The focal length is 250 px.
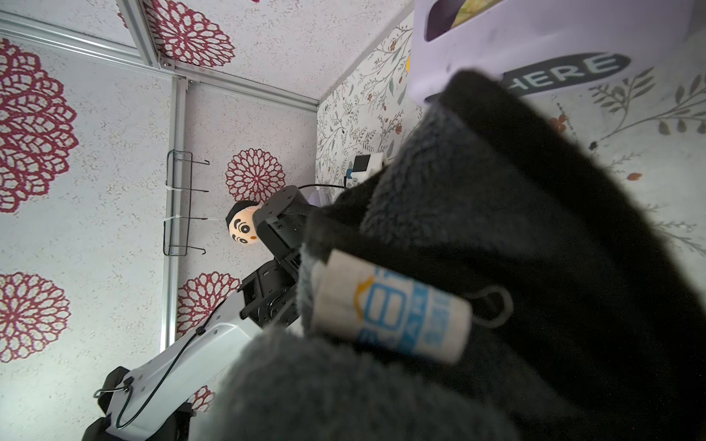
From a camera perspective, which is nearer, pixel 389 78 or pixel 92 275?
pixel 389 78

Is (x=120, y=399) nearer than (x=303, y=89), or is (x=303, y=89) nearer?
(x=120, y=399)

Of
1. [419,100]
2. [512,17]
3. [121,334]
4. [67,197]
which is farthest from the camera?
[121,334]

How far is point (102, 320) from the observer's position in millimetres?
581

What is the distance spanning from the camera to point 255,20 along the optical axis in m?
0.492

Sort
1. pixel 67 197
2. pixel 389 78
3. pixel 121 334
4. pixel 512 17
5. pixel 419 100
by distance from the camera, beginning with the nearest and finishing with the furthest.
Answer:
pixel 512 17
pixel 419 100
pixel 389 78
pixel 67 197
pixel 121 334

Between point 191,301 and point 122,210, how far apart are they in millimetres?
268

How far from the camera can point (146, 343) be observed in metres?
0.621

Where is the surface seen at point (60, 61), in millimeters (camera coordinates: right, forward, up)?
(-637, 542, 318)

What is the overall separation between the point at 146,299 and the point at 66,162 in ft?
1.104

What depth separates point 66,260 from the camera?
21.71 inches

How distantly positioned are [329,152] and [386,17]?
1.001 feet

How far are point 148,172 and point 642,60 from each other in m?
0.831

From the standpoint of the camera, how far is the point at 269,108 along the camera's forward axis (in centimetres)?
76.3

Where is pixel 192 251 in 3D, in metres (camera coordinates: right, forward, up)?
(-0.426, 0.668, -0.089)

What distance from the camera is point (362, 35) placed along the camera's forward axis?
1.701 ft

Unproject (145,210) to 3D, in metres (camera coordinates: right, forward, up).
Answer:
(-0.512, 0.616, 0.013)

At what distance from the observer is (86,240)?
0.567 metres

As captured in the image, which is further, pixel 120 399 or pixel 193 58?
pixel 193 58

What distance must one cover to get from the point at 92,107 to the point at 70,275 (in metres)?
0.361

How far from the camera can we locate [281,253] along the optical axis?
0.290m

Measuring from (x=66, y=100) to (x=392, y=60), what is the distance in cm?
71.6

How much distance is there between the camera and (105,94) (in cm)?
57.8
